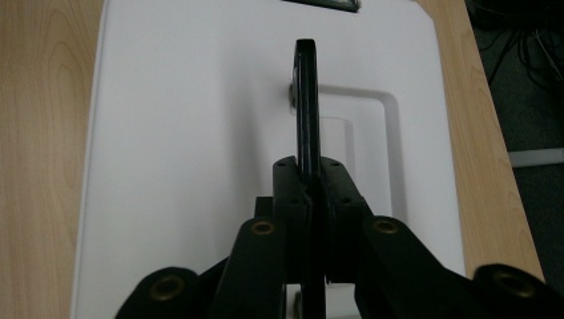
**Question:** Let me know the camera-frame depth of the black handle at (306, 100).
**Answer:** About 0.099 meters

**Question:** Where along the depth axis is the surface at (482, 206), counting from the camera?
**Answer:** About 0.340 meters

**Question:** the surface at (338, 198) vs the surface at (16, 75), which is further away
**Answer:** The surface at (16, 75)

